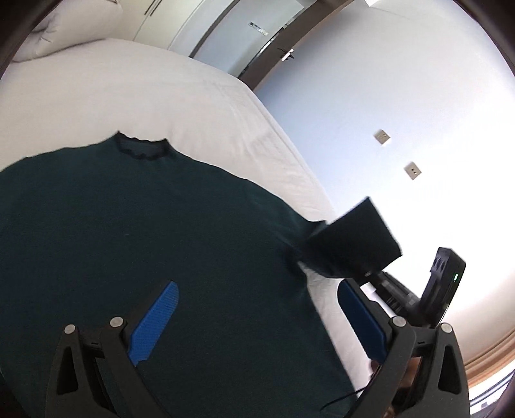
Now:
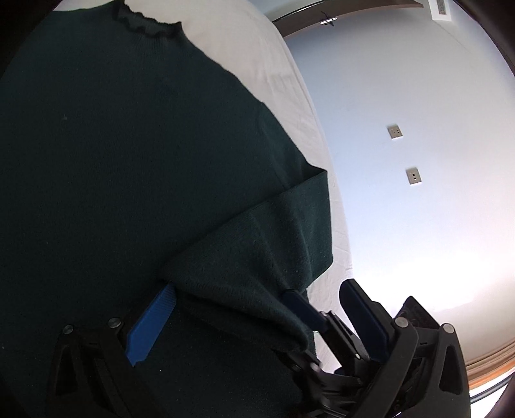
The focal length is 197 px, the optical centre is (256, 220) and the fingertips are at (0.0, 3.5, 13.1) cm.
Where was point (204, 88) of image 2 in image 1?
[201, 188]
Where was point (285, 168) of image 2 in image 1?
[281, 224]
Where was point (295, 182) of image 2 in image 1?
[295, 236]
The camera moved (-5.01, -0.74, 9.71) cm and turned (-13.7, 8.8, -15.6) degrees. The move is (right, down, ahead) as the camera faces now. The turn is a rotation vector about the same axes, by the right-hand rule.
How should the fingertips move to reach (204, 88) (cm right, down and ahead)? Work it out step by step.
In image 1: (201, 188)
Lens distortion: too large to triangulate
Estimated depth ≈ 17.2 cm
Right of the camera ≈ -5.6 cm
Down from the camera ≈ -14.2 cm
Offset = (right, down, depth) - fingertips = (-5.6, -14.2, 17.2) - (0.0, 3.5, 13.1) = (-5.6, -17.7, 4.1) cm
Between the fingers? no
